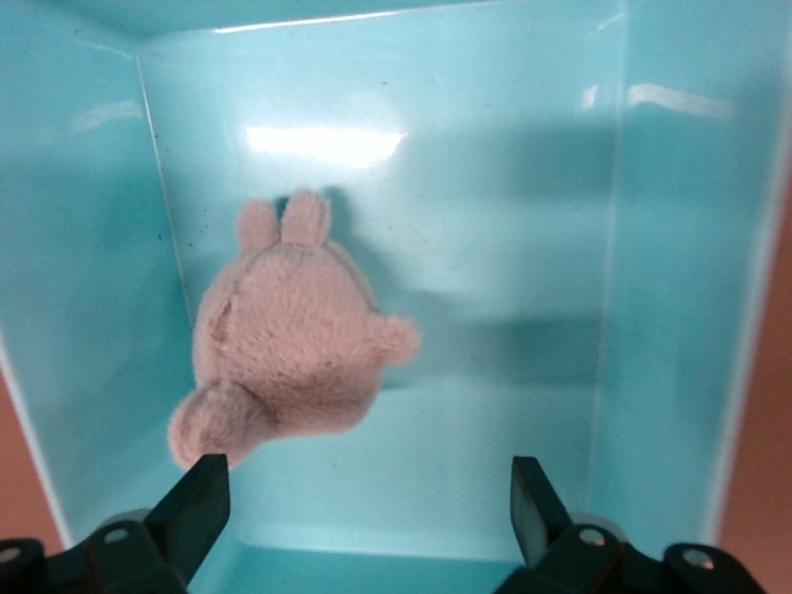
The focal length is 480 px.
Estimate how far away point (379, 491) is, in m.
0.28
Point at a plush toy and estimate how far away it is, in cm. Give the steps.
Position in the image: (295, 345)
Opposite edges: (200, 308), (378, 388)
Size in the image = sqrt((378 - 200)^2 + (388 - 308)^2) = 195 px
Real size ≈ 7.8 cm
Distance from the camera = focal length * real size / size in the image = 480 * 7.8 / 195 = 19.2 cm
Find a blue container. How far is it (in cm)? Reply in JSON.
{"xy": [551, 173], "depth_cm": 21.5}
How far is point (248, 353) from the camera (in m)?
0.18
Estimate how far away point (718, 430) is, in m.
0.15
